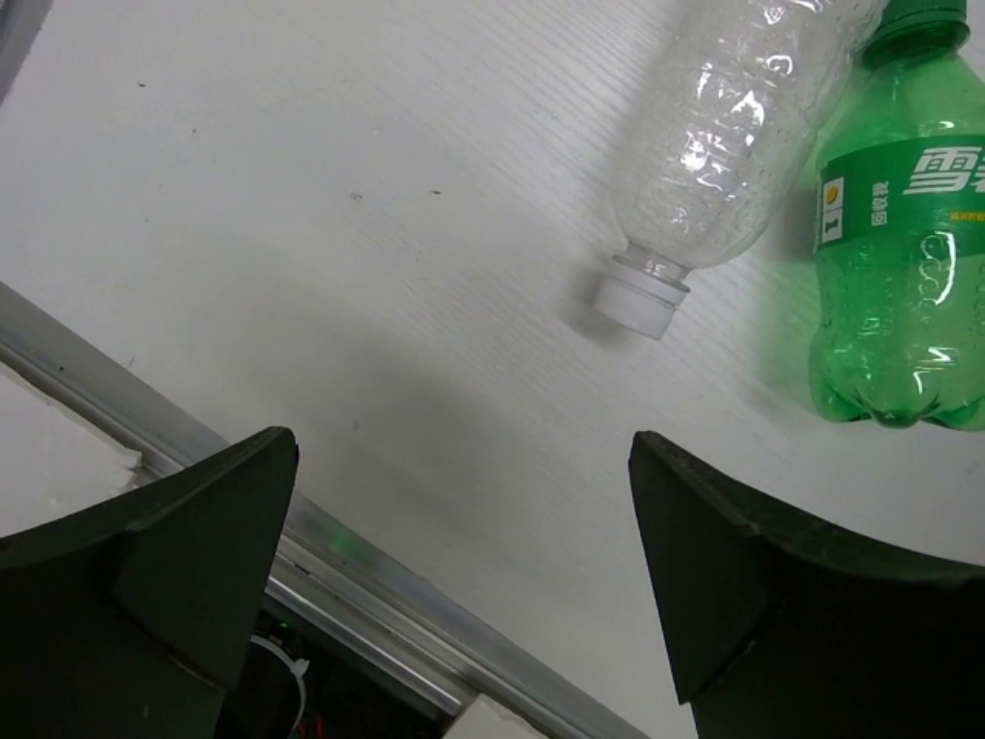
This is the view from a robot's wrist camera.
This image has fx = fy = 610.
Input: Should the jaws be shifted right to match up with the green bottle?
1: Yes
2: No
Output: 1
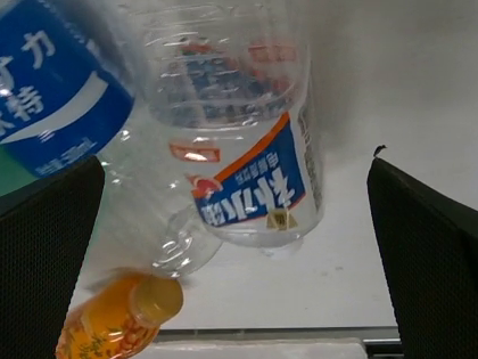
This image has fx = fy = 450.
Input: Should the jaws be shifted right to match up with the orange bottle?
1: Yes
2: No
Output: 2
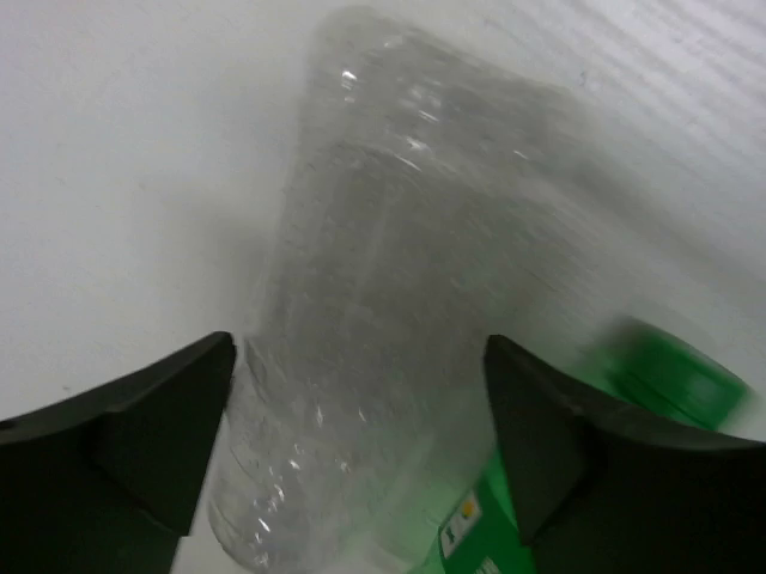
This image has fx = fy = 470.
Input: Should the jaws be shifted right to match up with the green bottle?
1: Yes
2: No
Output: 1
